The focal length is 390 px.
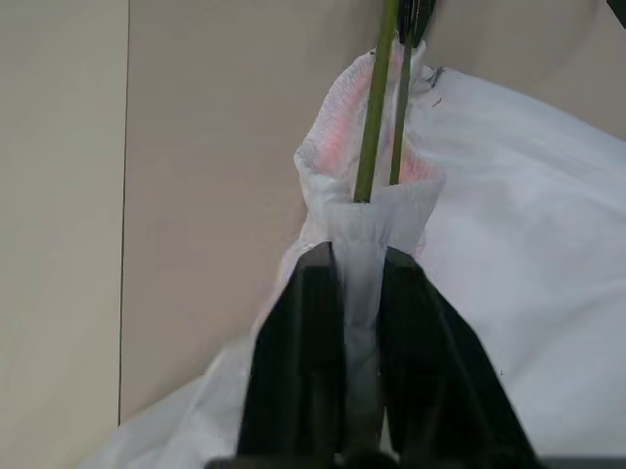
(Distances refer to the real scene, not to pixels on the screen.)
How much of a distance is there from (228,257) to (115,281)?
0.291 ft

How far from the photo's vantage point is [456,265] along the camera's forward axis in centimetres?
21.2

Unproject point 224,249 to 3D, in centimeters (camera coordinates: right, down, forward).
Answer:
(-5.8, 0.9, 25.7)

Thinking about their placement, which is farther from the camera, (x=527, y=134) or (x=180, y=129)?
(x=180, y=129)

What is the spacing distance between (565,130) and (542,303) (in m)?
0.102

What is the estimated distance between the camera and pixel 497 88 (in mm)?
237

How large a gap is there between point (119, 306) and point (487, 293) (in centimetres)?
23.4

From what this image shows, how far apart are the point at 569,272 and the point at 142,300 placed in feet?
0.850

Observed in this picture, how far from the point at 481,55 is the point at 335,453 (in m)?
0.276

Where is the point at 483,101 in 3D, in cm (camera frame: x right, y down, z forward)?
(10.6, -8.4, 23.6)

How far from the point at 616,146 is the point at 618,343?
0.106m

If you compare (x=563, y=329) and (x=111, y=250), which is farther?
(x=111, y=250)

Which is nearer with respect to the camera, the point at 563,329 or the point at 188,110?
the point at 563,329

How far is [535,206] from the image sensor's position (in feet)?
0.697

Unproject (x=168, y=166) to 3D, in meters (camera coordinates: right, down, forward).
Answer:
(-0.111, -0.054, 0.297)

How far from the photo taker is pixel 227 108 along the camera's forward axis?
30.0 centimetres

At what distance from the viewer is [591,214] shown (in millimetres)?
204

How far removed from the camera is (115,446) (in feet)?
0.700

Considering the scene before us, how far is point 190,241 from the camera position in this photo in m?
0.267

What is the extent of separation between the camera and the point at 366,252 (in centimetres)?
8.0

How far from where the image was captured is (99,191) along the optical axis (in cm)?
30.7
